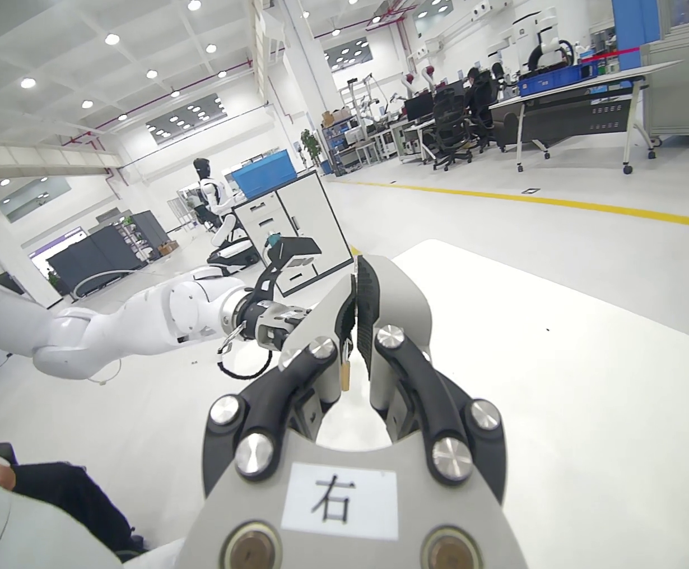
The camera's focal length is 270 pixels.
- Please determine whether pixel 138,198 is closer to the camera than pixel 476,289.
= no
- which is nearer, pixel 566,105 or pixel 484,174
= pixel 566,105
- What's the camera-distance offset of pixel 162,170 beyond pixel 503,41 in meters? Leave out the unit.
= 2.94
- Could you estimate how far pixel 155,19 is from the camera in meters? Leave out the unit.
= 3.52
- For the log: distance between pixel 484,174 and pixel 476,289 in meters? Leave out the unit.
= 3.44
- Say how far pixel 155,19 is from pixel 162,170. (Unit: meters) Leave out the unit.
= 3.37
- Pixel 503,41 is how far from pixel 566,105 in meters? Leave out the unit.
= 1.95
